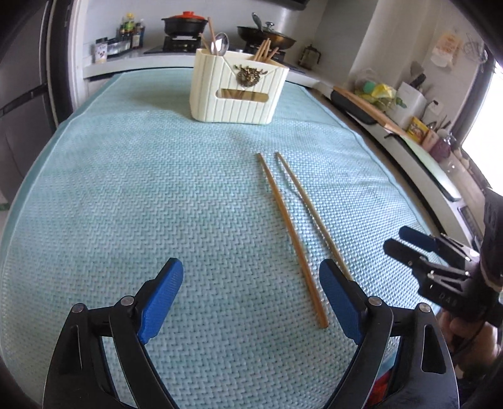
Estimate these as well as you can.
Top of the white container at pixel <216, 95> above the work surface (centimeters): 12
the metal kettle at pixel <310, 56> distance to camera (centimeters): 96
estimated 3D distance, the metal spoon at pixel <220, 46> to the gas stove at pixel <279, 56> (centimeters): 73
